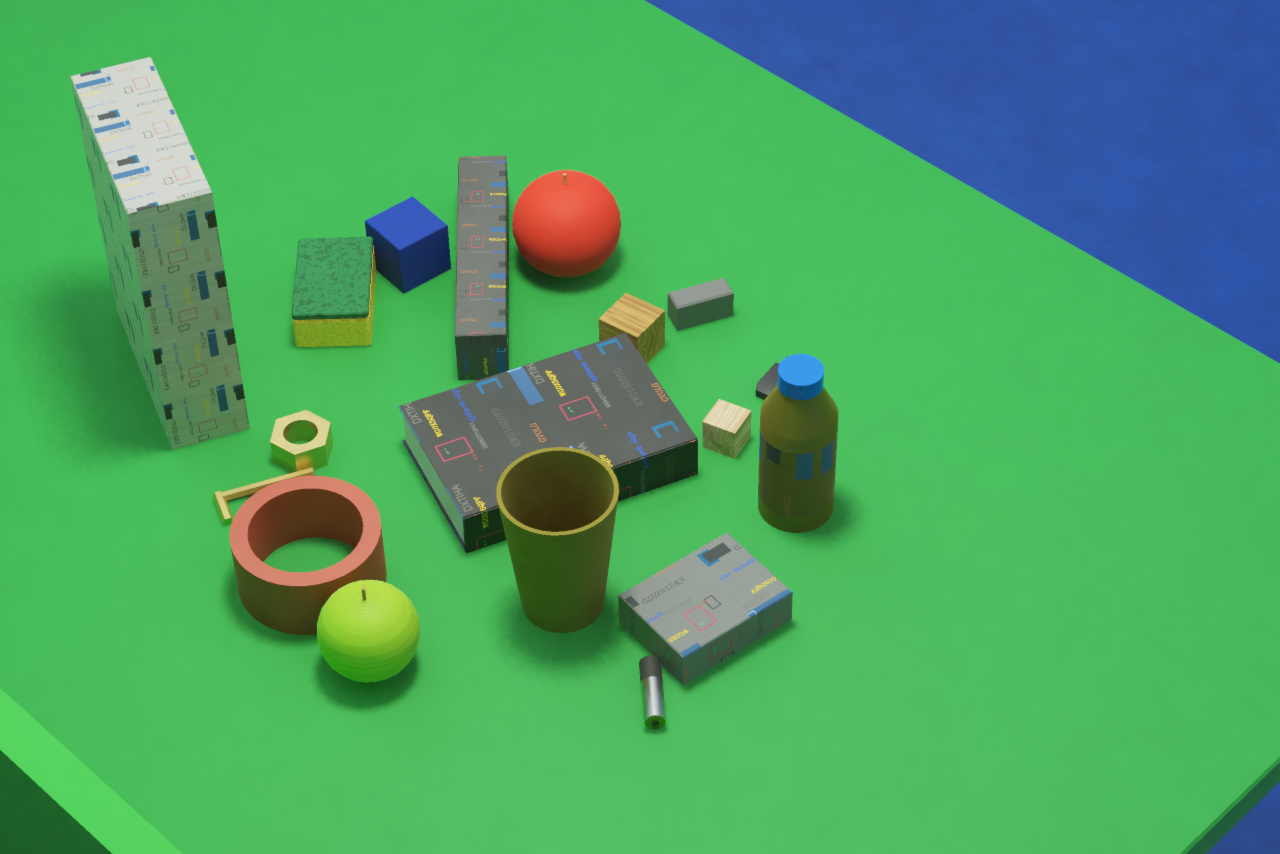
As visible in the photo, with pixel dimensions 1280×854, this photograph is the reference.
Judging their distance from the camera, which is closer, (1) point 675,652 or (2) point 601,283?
(1) point 675,652

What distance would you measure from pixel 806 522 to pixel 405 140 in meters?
0.522

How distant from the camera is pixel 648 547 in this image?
5.954 ft

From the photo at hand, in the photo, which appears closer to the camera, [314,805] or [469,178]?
[314,805]

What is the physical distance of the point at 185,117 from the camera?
2.155m

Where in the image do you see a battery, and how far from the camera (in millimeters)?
(652, 692), 1706 millimeters

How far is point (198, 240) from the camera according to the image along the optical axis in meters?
1.770

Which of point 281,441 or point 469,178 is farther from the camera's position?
point 469,178

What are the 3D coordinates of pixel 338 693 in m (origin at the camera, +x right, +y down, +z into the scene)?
(-0.194, 0.171, 1.727)

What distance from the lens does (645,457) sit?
5.998 ft

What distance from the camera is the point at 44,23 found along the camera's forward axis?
2.248m

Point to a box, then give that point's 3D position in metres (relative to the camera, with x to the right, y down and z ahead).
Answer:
[705,608], at (0.042, 0.117, 1.737)

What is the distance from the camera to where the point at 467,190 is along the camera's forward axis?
2016 millimetres

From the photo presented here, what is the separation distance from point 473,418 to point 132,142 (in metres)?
0.296

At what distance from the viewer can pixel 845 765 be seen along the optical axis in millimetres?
1681

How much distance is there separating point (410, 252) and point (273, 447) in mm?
202

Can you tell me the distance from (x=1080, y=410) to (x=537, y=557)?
0.438 meters

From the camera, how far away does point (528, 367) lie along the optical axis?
6.206 ft

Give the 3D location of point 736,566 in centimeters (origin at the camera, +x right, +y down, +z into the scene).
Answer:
(6.3, 9.1, 176.3)
